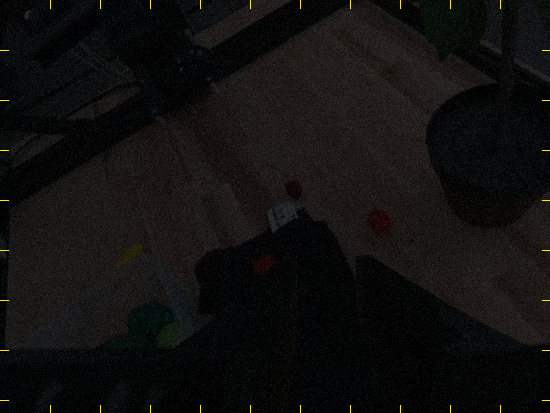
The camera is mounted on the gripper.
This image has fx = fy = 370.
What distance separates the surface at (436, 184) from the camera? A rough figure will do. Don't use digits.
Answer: Four hundred fourteen millimetres.
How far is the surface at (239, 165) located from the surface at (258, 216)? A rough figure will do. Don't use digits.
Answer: Ninety-eight millimetres.
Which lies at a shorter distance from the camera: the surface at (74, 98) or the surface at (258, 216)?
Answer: The surface at (258, 216).
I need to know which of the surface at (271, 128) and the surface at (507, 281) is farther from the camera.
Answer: The surface at (271, 128).
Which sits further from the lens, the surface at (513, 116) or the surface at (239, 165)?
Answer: The surface at (239, 165).
